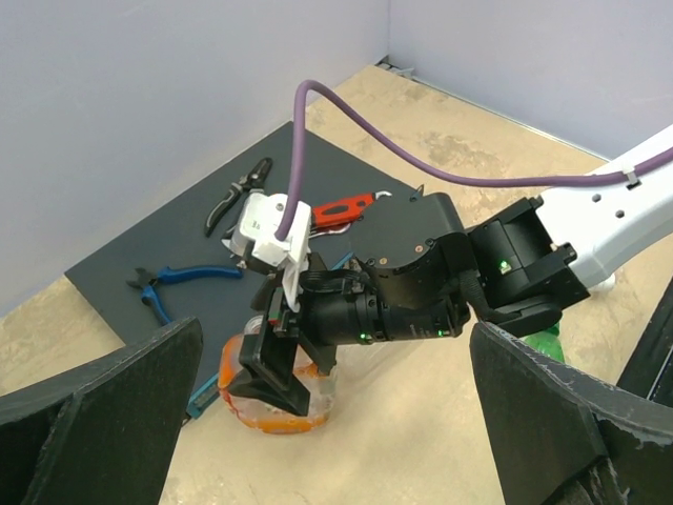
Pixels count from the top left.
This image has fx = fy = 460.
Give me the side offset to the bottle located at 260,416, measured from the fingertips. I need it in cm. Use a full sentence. The lateral offset of the bottle located at 260,416 from the gripper fingertips is 9.7 centimetres to the left.
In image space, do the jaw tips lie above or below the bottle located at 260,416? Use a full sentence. In the photo, the jaw tips are above the bottle located at 260,416.
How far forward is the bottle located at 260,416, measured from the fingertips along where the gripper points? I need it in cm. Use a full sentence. Projected onto the approach axis, the distance from the fingertips to the bottle located at 260,416 comes to 11.5 centimetres.
